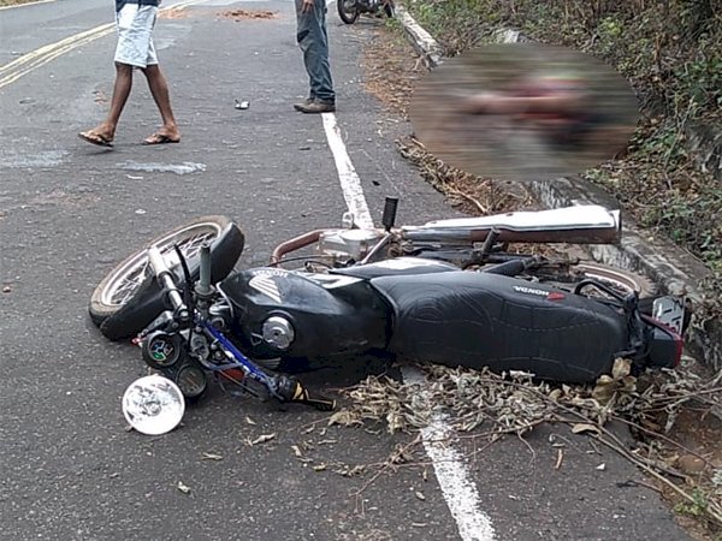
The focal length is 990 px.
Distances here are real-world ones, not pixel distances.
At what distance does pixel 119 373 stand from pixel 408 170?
392cm

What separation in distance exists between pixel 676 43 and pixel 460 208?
2.26m

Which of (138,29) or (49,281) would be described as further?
(138,29)

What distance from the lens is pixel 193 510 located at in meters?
3.23

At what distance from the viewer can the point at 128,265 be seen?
5027 mm

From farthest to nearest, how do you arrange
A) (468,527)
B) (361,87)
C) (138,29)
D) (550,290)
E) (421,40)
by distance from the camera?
(421,40)
(361,87)
(138,29)
(550,290)
(468,527)

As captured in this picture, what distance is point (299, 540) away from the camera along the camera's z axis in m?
3.08

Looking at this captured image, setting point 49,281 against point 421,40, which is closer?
point 49,281

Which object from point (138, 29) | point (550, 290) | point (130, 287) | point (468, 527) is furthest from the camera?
point (138, 29)

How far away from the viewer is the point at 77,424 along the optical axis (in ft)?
12.4

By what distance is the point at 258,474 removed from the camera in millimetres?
3436

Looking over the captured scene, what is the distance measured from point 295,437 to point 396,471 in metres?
0.44

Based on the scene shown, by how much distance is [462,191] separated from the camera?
6984 mm

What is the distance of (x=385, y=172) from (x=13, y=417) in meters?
4.21

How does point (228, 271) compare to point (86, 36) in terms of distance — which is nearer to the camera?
point (228, 271)

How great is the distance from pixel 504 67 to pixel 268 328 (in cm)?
161

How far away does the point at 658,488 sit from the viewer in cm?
341

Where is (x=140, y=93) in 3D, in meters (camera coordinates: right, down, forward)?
(-2.36, -1.90, 10.61)

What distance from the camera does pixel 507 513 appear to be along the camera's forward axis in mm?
3227

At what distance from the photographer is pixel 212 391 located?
3971mm

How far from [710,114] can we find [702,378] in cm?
286

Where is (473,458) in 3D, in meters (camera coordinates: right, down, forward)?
(0.40, 0.67, 3.53)

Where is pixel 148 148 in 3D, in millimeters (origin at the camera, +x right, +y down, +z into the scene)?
(-1755, -1009, 8195)
